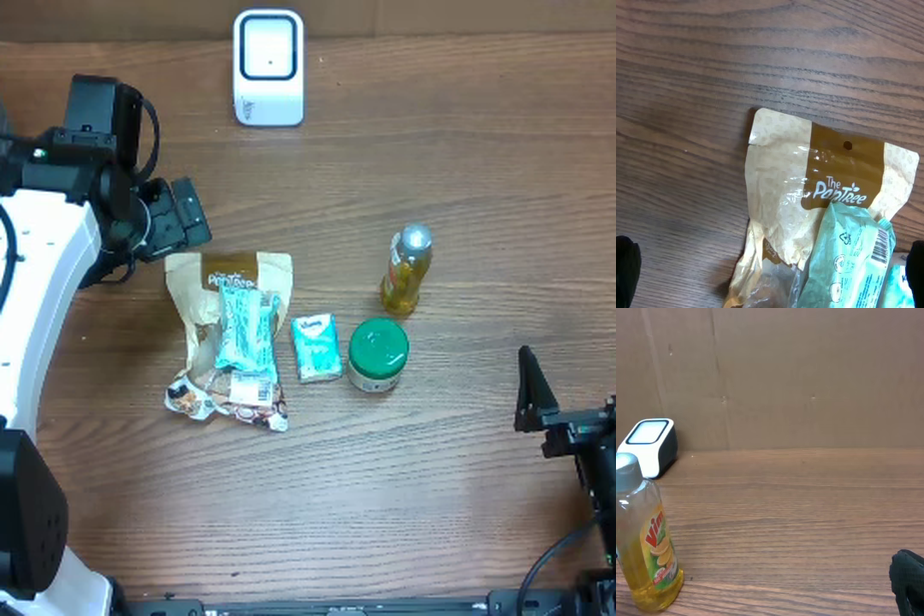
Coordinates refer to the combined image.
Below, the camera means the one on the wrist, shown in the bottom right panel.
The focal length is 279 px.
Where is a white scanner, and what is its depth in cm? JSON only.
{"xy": [648, 445], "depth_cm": 53.6}
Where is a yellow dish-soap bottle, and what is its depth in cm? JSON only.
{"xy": [642, 539], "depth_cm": 25.3}
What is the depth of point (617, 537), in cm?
24.8
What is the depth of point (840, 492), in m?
0.457
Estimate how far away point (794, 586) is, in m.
0.298
